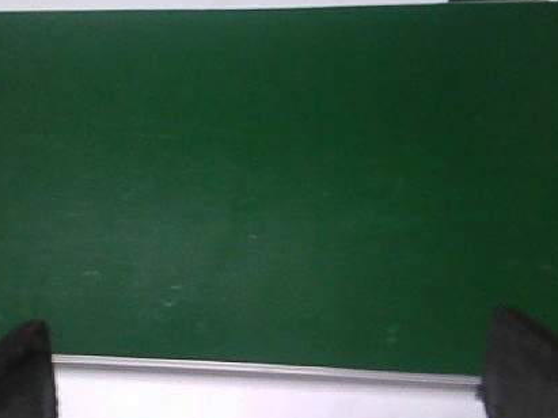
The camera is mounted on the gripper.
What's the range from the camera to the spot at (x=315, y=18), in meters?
The spot at (x=315, y=18) appears at a camera distance of 0.285 meters.
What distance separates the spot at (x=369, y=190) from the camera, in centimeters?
From where the picture was taken, the spot at (x=369, y=190) is about 26.0 centimeters away.
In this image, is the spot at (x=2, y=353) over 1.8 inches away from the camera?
Yes
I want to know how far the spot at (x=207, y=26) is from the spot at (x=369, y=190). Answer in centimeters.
Taking depth into account, the spot at (x=207, y=26) and the spot at (x=369, y=190) are 10.3 centimeters apart.
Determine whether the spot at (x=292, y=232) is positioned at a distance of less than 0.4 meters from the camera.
Yes
